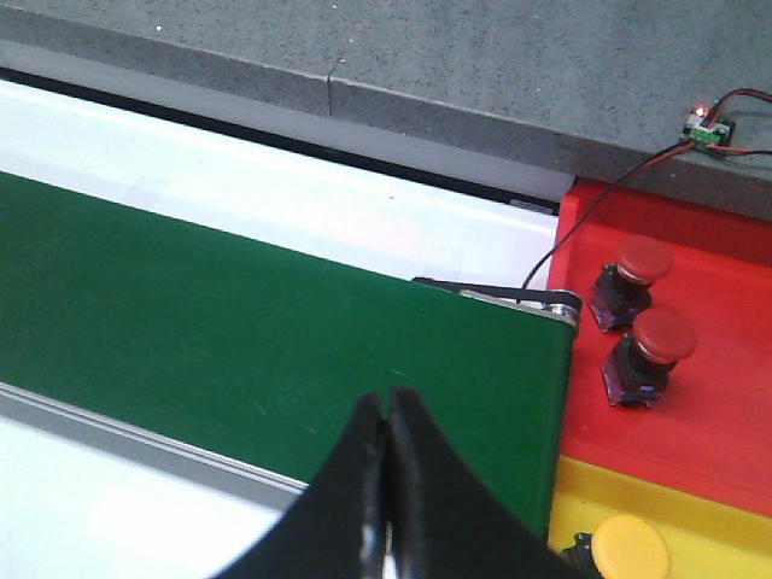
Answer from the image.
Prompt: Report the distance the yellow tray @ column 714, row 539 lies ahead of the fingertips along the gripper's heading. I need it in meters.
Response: 0.189 meters

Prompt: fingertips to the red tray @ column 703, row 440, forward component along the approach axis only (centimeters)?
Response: 24.5 centimeters

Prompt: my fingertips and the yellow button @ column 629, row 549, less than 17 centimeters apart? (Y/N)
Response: N

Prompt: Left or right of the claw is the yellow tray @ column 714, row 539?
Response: right

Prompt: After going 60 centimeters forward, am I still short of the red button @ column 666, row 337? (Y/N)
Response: N

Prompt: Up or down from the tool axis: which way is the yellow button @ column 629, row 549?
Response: down

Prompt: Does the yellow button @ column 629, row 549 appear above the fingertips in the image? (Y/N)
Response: N

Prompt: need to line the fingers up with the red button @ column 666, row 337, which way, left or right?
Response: right

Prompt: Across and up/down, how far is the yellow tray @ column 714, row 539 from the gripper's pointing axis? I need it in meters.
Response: right: 0.198 meters / down: 0.208 meters

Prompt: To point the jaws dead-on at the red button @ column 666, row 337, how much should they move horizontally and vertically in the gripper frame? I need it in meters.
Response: right: 0.170 meters / down: 0.094 meters

